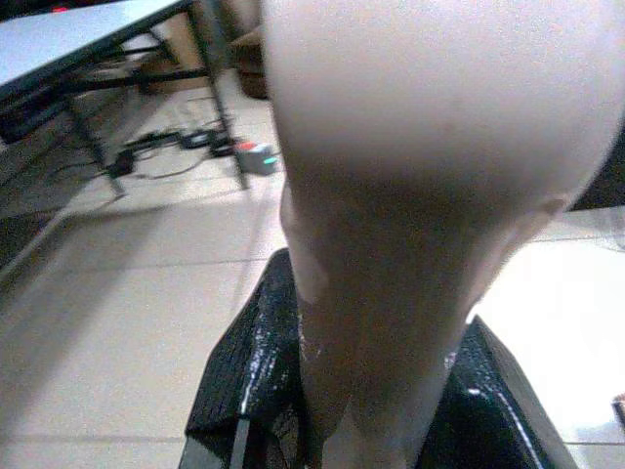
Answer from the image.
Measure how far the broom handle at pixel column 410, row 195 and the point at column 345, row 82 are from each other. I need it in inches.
0.6 in
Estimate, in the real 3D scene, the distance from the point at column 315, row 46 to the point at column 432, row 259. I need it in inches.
1.1 in
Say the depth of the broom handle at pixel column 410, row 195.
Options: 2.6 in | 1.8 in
1.8 in
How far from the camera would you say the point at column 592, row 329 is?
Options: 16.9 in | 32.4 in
32.4 in
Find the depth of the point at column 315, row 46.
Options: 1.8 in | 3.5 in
1.8 in
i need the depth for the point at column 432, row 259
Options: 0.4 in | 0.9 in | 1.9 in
1.9 in
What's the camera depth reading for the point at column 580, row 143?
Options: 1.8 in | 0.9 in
1.8 in
